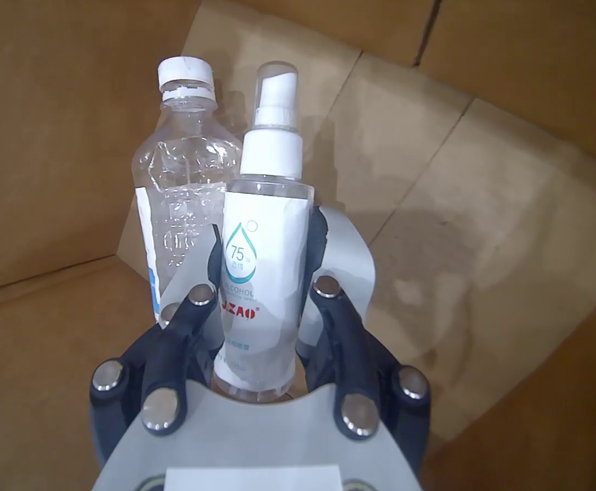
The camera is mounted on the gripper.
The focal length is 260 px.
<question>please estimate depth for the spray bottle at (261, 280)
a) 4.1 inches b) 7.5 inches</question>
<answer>a</answer>
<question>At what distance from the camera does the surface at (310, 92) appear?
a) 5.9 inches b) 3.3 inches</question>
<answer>a</answer>
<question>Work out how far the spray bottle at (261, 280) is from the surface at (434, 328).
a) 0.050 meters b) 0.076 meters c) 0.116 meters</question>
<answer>c</answer>
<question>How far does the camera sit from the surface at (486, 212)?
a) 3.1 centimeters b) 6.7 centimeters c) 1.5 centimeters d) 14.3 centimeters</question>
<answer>d</answer>
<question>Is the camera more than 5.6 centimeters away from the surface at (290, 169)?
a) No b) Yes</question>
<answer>b</answer>
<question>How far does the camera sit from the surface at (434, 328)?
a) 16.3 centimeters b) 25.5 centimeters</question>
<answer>a</answer>
